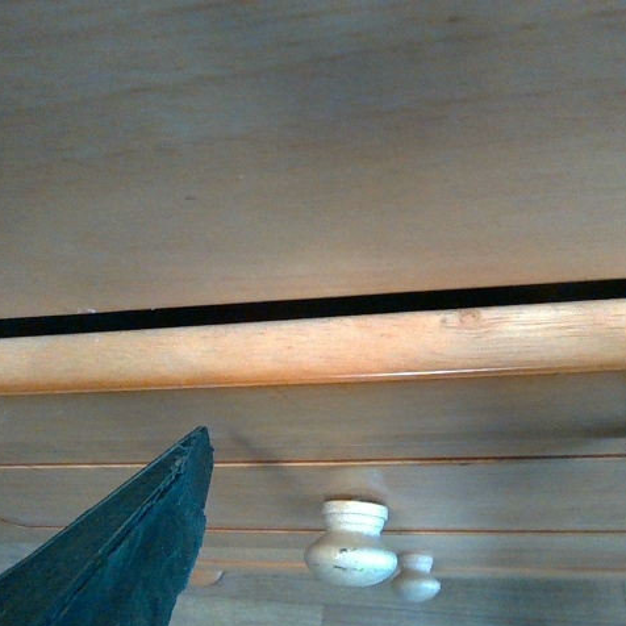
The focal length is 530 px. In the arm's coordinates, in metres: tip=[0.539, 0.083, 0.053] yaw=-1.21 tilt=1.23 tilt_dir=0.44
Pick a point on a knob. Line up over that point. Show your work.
Knob: pixel (353, 542)
Going straight down, the gripper lands at: (414, 439)
Error right in the image ~ -0.021 m
Error up in the image ~ -0.006 m
Image right, in the arm's axes = (cos(yaw), sin(yaw)) = (cos(-1.21), sin(-1.21)) = (0.353, -0.936)
Image up, in the arm's axes = (-sin(yaw), cos(yaw)) = (0.936, 0.353)
Move = error right * image right + error up * image up = -0.021 * (0.353, -0.936) + (-0.006) * (0.936, 0.353) = (-0.013, 0.018) m
Target = tip + move = (0.539, 0.083) + (-0.013, 0.018) = (0.526, 0.101) m
Distance to move = sqrt((-0.013)**2 + 0.018**2) = 0.022 m
Lined up before moving (within 0.02 m)? 0.022 >= 0.02, so no
